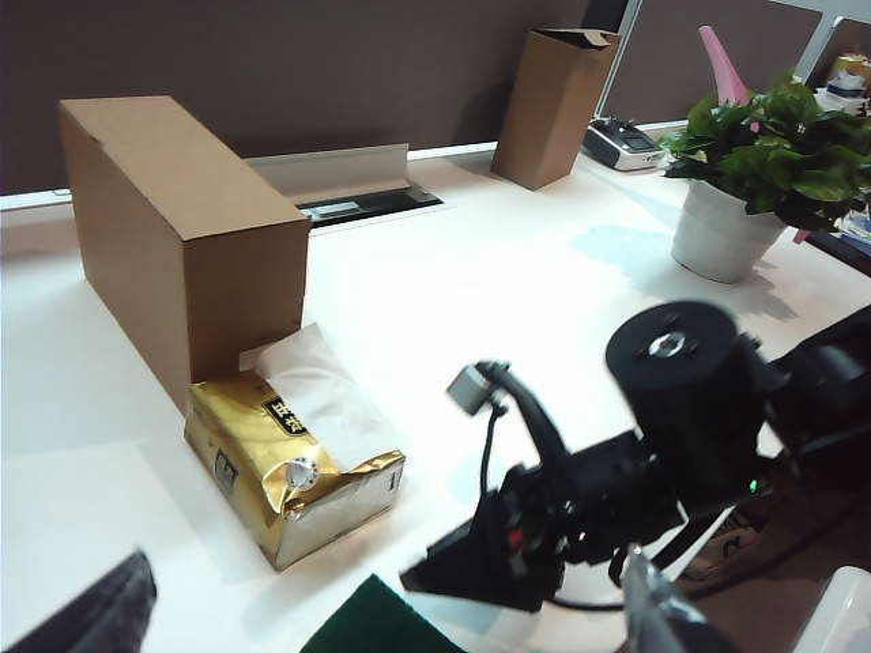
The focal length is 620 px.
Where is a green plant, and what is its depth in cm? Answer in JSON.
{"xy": [791, 157], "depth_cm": 76.7}
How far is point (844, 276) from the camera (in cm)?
110.1
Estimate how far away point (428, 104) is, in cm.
99.2
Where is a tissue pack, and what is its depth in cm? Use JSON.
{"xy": [279, 479], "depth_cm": 39.7}
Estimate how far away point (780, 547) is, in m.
1.568
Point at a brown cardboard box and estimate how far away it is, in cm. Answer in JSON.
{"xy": [195, 248], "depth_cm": 38.9}
